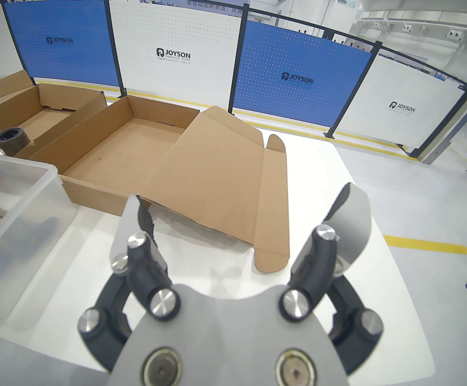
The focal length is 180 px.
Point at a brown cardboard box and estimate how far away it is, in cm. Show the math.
Position in the image: (206, 166)
Edges: (73, 128), (287, 207)
Apparent size = √((287 − 73)² + (207 − 128)²) = 228 px
Real size ≈ 48.4 cm
Depth = focal length × real size / apparent size = 180 × 48.4 / 228 = 38.2 cm
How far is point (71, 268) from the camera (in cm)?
23.2
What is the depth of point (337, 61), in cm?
188.4
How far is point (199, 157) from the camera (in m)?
0.36
